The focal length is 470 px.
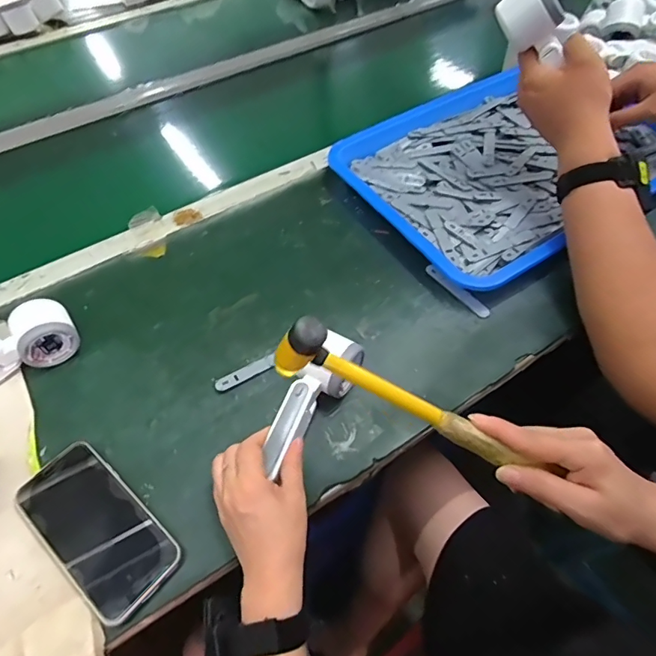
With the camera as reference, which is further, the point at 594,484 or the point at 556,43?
the point at 556,43

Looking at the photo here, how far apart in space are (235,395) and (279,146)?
5.631 ft

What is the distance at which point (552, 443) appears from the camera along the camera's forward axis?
0.331 metres

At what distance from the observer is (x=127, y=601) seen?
1.286ft

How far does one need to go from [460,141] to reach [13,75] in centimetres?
97.7

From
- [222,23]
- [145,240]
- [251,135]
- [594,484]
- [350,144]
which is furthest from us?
[251,135]

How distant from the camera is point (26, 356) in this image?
19.83 inches

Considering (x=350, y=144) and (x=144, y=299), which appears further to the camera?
(x=350, y=144)

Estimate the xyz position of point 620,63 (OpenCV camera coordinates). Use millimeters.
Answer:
(503, -455, 810)

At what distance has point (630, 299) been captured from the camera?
0.484 metres

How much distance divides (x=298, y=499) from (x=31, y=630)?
24.3 centimetres

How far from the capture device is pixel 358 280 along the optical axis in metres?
0.584

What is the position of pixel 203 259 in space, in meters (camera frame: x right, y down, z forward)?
(-0.163, -0.090, 0.617)

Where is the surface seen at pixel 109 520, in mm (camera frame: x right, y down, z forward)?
(-197, 173, 425)

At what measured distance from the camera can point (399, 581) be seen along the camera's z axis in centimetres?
70.2

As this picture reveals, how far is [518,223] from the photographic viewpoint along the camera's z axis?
604mm

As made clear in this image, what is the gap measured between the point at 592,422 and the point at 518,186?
33.3cm

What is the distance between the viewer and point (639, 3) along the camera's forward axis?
0.825 metres

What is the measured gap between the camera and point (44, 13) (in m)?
1.042

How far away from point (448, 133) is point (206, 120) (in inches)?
62.58

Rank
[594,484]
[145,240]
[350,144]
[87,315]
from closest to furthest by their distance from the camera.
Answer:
[594,484], [87,315], [145,240], [350,144]

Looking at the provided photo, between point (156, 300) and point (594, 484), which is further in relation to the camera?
point (156, 300)

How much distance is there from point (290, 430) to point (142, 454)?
0.520ft
